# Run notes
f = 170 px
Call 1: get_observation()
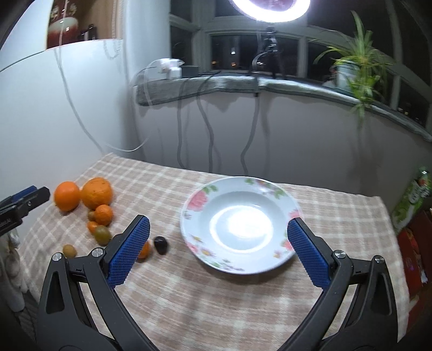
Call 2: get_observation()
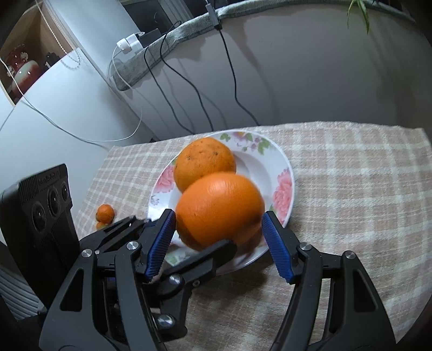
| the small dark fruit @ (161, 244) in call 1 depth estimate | 20.8 centimetres |
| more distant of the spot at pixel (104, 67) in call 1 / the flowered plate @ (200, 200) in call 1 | the spot at pixel (104, 67) in call 1 |
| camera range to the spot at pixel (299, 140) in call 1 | 44.0 centimetres |
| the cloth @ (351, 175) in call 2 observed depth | 14.6 centimetres |
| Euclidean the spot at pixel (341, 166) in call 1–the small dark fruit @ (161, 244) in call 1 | 54.3 centimetres |
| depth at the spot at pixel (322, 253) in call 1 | 6.3 centimetres |
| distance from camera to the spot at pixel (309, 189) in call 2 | 16.4 centimetres |
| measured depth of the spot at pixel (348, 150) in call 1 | 39.5 centimetres |
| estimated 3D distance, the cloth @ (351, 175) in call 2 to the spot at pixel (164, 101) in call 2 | 52.9 centimetres |
